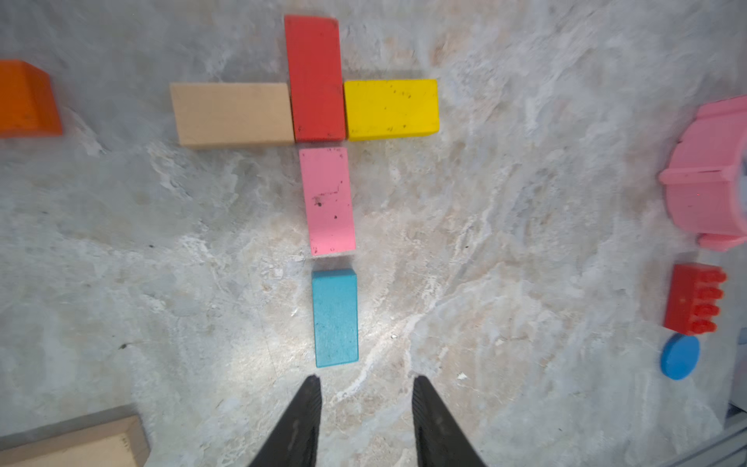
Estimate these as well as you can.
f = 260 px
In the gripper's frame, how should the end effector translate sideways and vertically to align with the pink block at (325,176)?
left by 3 cm; up by 5 cm
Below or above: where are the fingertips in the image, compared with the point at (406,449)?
above
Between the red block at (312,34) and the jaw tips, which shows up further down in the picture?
the jaw tips
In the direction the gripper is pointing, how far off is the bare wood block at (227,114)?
9 cm
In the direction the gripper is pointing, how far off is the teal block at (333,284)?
8 cm
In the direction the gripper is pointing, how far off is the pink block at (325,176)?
9 cm
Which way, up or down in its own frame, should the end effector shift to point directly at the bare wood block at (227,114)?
up
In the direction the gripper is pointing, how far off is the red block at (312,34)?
11 cm
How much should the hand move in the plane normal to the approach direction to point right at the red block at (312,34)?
left by 3 cm; up by 12 cm
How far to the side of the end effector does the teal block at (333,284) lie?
left by 2 cm
